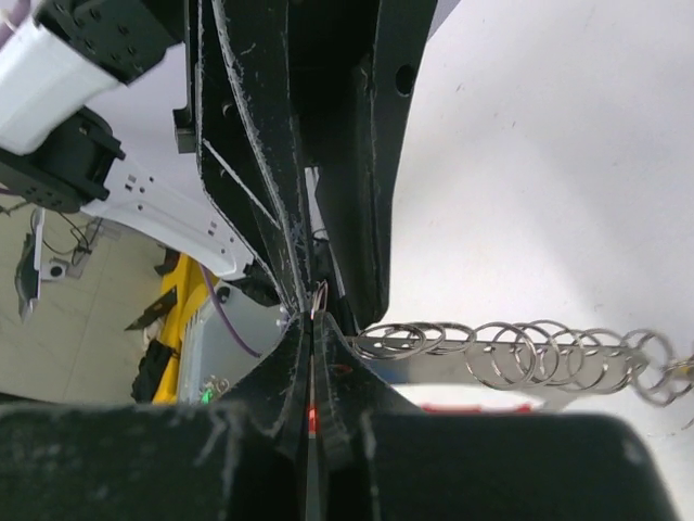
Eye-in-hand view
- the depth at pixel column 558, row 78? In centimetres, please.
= 47.9
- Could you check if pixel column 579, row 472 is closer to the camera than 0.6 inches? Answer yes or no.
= no
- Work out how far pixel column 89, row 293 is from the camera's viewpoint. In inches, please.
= 115.4
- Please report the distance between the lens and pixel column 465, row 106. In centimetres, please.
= 58.3
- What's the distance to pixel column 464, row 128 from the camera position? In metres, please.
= 0.569
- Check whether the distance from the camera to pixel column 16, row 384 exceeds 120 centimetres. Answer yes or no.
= yes
